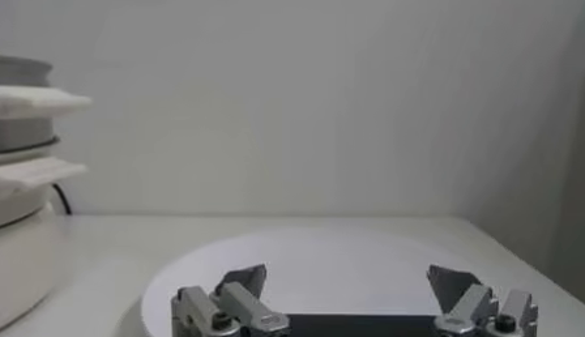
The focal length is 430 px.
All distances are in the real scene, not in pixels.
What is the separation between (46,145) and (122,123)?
303 mm

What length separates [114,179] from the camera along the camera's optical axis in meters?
0.714

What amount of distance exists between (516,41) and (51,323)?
752 millimetres

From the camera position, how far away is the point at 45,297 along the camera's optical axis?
0.434m

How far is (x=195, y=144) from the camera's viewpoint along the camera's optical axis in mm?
707

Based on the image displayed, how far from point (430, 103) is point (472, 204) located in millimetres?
201

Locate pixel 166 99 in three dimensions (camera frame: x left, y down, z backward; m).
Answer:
(0.195, -0.107, -0.690)

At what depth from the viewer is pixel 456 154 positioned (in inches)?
28.73

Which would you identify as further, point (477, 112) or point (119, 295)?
point (477, 112)

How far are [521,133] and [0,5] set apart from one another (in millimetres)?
856

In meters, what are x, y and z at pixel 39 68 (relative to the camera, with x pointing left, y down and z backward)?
(0.216, -0.086, -0.386)

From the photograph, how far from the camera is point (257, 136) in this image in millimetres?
708

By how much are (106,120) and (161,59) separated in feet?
0.427

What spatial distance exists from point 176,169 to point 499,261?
507mm

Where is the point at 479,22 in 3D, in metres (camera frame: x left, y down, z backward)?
(-0.312, -0.242, -0.687)

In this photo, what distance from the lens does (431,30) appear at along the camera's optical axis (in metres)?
0.686

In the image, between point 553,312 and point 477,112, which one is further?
point 477,112

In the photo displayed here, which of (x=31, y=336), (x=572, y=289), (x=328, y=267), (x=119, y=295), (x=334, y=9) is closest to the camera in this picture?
(x=31, y=336)

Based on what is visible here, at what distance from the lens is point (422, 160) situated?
0.728 metres

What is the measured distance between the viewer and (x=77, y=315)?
399 millimetres

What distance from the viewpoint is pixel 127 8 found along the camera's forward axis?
66.5 centimetres

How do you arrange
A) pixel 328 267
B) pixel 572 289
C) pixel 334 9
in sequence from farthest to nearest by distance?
pixel 572 289 → pixel 334 9 → pixel 328 267

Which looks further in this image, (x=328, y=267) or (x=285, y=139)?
(x=285, y=139)
